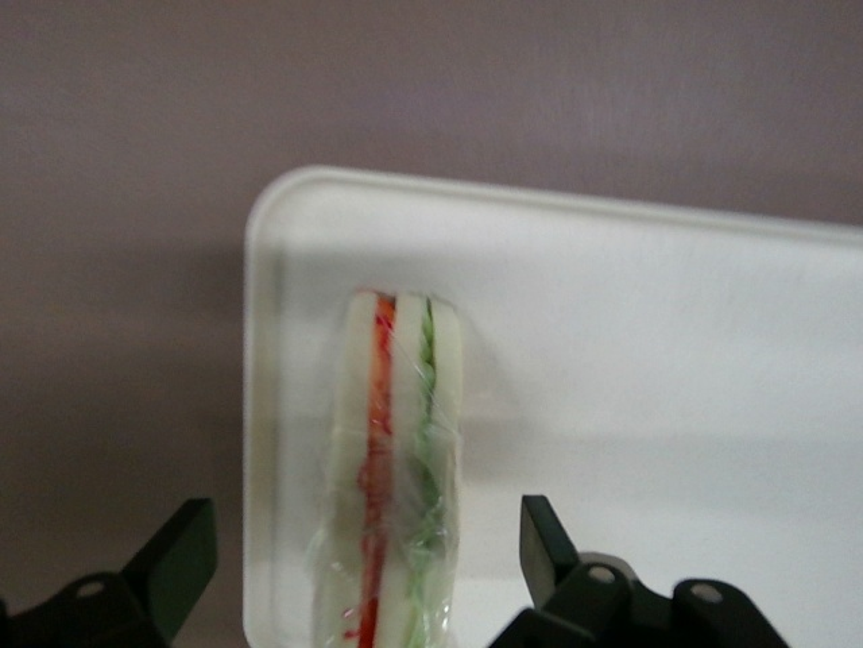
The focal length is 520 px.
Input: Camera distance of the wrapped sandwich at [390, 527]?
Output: Approximately 17.6cm
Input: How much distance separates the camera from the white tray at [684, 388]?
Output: Approximately 23.2cm
